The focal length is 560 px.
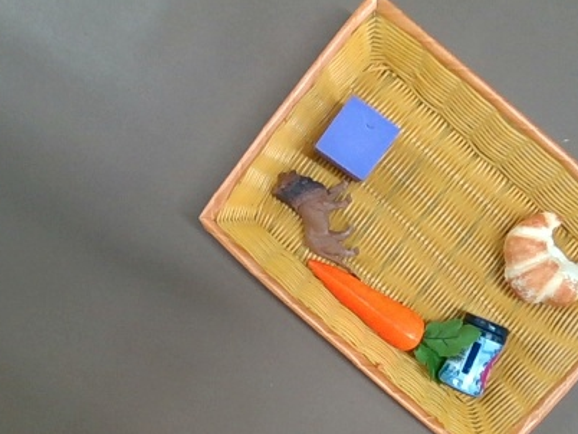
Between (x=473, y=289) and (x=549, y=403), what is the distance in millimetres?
137

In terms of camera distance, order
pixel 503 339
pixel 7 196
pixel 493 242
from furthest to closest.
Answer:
pixel 7 196, pixel 493 242, pixel 503 339

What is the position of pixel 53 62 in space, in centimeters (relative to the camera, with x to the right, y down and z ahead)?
(-26.2, -17.2, 64.2)

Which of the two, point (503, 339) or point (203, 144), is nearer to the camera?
point (503, 339)

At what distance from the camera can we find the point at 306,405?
0.60m

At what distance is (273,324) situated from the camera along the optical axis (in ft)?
1.99

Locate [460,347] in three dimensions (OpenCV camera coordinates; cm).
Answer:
(17.4, 13.2, 54.9)

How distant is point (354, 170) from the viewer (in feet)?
1.79

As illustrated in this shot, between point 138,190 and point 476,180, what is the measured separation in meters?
0.37

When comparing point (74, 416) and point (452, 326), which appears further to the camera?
point (74, 416)

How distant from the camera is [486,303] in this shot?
0.59 meters

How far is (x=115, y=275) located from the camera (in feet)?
2.05

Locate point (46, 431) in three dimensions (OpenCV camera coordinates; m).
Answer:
(-0.276, 0.245, 0.620)

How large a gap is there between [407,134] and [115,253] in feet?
1.14

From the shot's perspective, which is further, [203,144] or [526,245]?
[203,144]

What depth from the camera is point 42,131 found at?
2.097 feet

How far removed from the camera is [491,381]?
0.58 m

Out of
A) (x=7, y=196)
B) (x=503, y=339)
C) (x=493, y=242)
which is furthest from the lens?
(x=7, y=196)

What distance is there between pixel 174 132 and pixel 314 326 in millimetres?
264

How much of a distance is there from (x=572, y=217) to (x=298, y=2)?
37.1 cm

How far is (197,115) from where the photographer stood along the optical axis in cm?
62.6

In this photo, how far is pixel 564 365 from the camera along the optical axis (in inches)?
21.20

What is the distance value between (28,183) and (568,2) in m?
0.62
